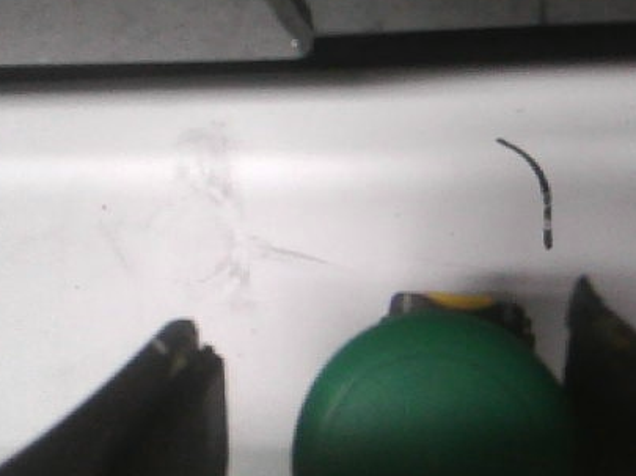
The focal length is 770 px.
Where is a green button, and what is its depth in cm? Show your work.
Position in the image: (435, 429)
Edges: (296, 432), (572, 432)
Size in the image = 572 - 296 = 276 px
Real size ≈ 3.6 cm
Depth = focal length × real size / size in the image = 770 × 3.6 / 276 = 10.0 cm
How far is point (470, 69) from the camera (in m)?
0.185
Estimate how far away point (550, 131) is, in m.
0.180
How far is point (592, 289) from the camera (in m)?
0.169
